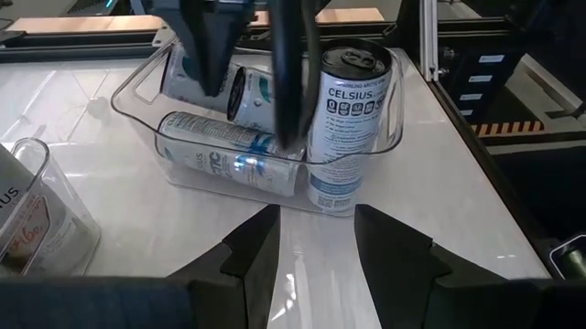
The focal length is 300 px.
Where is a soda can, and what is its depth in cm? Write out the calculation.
Pixel: (251, 112)
Endpoints: (249, 127), (261, 70)
Apparent size = sqrt((261 - 249)**2 + (127 - 70)**2) = 58 px
True size ~ 5.4 cm
Depth = focal length * true size / apparent size = 300 * 5.4 / 58 = 27.9 cm
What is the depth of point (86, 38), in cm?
54.3
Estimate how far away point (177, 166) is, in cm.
34.6
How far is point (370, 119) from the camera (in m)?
0.221
